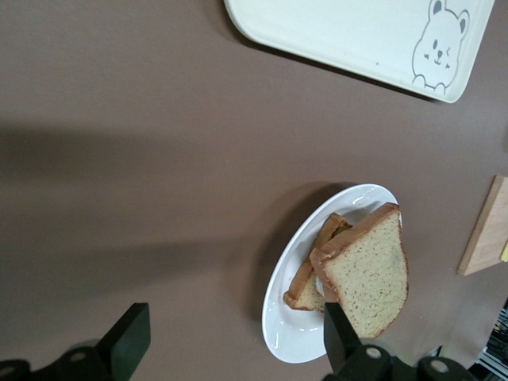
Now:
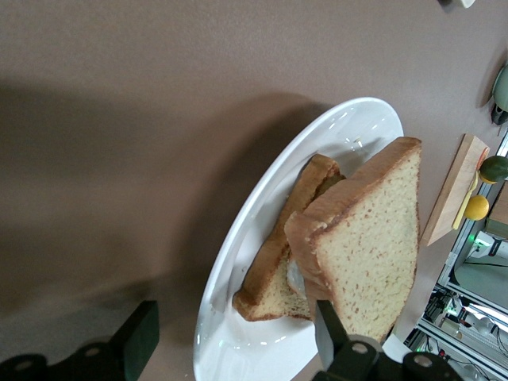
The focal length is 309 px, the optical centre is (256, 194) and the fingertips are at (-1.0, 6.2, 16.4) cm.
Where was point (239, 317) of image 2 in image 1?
[286, 307]
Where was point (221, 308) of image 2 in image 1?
[276, 298]
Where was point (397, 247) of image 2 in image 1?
[386, 270]
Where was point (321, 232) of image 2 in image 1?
[328, 259]
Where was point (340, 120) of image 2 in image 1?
[347, 196]
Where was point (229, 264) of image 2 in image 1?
[280, 276]
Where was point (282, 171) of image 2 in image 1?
[312, 223]
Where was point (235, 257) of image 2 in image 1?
[283, 272]
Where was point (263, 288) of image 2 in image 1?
[300, 290]
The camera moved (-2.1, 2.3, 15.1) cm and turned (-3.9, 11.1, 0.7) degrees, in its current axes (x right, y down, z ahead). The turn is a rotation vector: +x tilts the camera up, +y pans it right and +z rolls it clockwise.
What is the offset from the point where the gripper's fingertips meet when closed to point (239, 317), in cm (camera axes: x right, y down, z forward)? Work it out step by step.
Match in image 1: (286, 307)
Lens distortion: small
Without the rotation = (286, 307) rotated by (3.9, -11.1, -0.7) degrees = (227, 284)
Shift in y = 284 - 317 = -33 px
Pixels from centre = 284 - 194 = 90 px
Depth = (focal length * move down - pixels from centre * move ahead) / shift = (309 * 2.3 - 90 * 15.1) / (-33) = (710.7 - 1359) / (-33) = -648.3 / (-33) = 19.6 cm
Right of the camera ~ -1.1 cm
Down from the camera ~ 8.0 cm
Offset = (right, down, depth) - fingertips = (-1.1, 8.0, 19.6) - (-1.0, 6.2, 16.4) = (-0.1, 1.8, 3.2) cm
Between the fingers? no
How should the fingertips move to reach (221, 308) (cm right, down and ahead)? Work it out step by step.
Match in image 1: (276, 298)
Lens distortion: small
Without the rotation = (276, 298) rotated by (3.9, -11.1, -0.7) degrees = (217, 276)
Shift in y = 276 - 308 = -32 px
Pixels from centre = 276 - 194 = 82 px
Depth = (focal length * move down - pixels from centre * move ahead) / shift = (309 * 2.3 - 82 * 15.1) / (-32) = (710.7 - 1238.2) / (-32) = -527.5 / (-32) = 16.5 cm
Right of the camera = (x - centre x) * depth / focal length = (221 - 256) * 16.5 / 309 = -1.9 cm
Down from the camera = (y - centre y) * depth / focal length = (308 - 194) * 16.5 / 309 = 6.1 cm
Offset = (right, down, depth) - fingertips = (-1.9, 6.1, 16.5) - (-1.0, 6.2, 16.4) = (-0.9, -0.1, 0.1) cm
Between the fingers? yes
